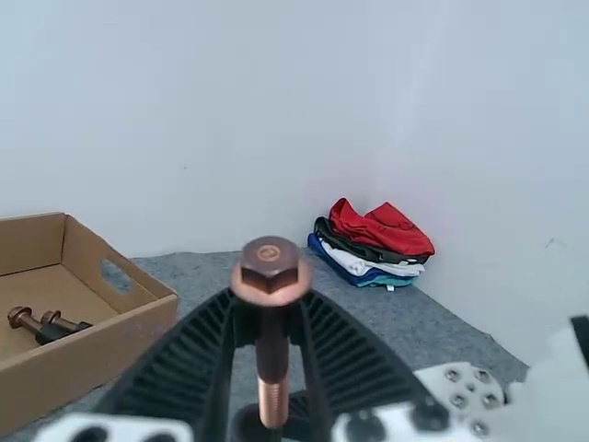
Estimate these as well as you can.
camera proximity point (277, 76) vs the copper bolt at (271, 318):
copper bolt at (271, 318)
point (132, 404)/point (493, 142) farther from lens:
point (493, 142)
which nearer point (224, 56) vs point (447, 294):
point (224, 56)
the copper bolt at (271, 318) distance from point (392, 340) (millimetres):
497
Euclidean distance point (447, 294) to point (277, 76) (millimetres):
468
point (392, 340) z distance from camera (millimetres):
574
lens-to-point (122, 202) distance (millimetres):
524
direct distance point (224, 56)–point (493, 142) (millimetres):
442
